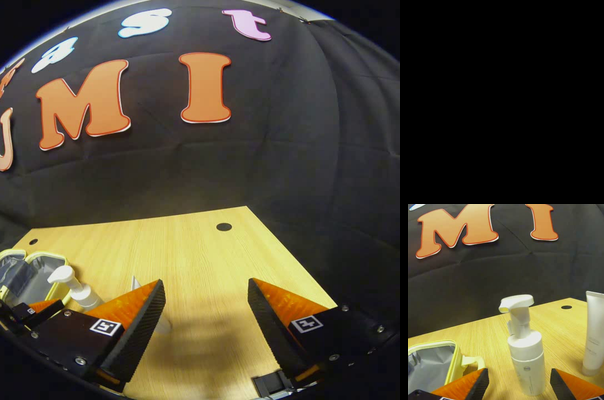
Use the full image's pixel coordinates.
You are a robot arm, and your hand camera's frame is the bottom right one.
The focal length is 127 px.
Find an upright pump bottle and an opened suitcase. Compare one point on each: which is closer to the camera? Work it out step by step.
Upright pump bottle: at (525, 353), depth ≈ 13.3 cm
Opened suitcase: at (423, 369), depth ≈ 27.6 cm
Compare the depths: 13.3 < 27.6
Closer: upright pump bottle
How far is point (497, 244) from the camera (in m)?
0.451
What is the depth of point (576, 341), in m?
0.314
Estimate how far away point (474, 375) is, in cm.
12.0
